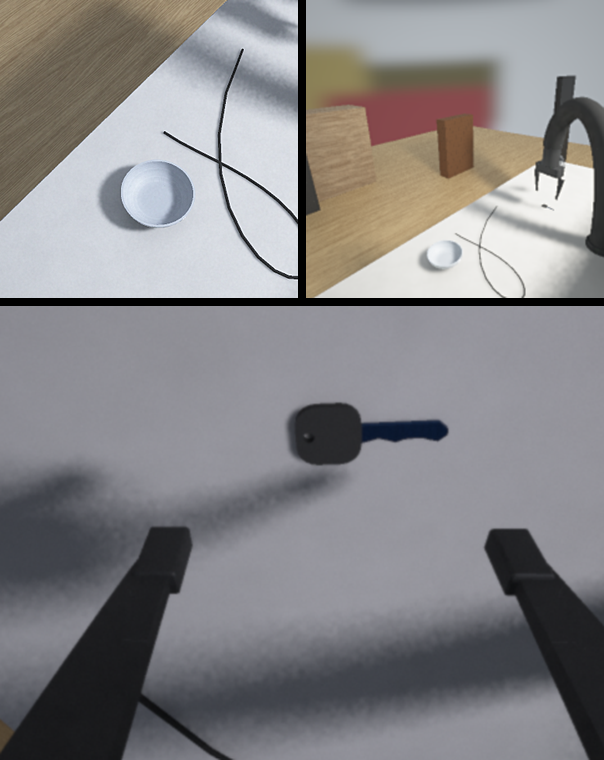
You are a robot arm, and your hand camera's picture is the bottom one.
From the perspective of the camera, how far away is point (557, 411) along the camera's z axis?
0.158 metres

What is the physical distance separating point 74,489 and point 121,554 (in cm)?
3.8

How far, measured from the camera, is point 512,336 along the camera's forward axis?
14.1 cm

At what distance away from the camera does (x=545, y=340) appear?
14.2 cm

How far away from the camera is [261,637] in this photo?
0.250 m

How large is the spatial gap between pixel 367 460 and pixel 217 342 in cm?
6.7

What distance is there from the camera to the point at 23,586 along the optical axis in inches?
8.96

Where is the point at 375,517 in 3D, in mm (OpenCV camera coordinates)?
(30, -7, 192)

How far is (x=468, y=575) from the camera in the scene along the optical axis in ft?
0.702

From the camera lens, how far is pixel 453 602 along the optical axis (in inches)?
8.94

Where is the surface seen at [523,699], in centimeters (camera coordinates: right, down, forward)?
(13.2, 9.8, 28.5)

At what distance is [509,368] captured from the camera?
0.486 feet

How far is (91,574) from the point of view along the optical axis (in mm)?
220

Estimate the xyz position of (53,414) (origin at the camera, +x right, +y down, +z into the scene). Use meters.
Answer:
(-0.088, -0.042, 0.164)
